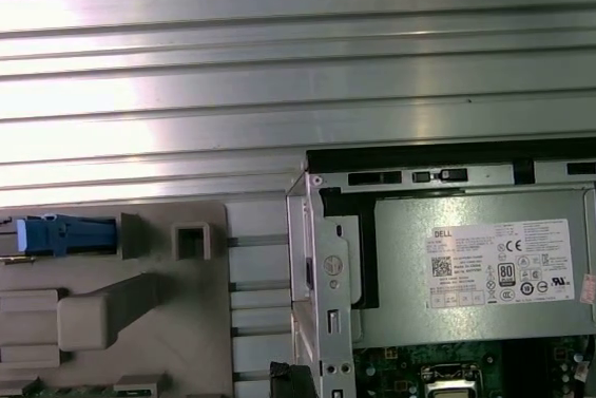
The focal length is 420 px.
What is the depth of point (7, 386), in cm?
34.0
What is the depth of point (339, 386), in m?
0.20
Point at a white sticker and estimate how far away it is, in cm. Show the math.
Pixel: (503, 262)
Endpoints: (426, 269), (571, 259)
Apparent size = √((571 − 426)² + (269 − 259)²) = 145 px
True size ≈ 7.7 cm
Distance from the camera = focal length × true size / apparent size = 420 × 7.7 / 145 = 22.3 cm
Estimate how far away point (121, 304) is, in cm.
26.2
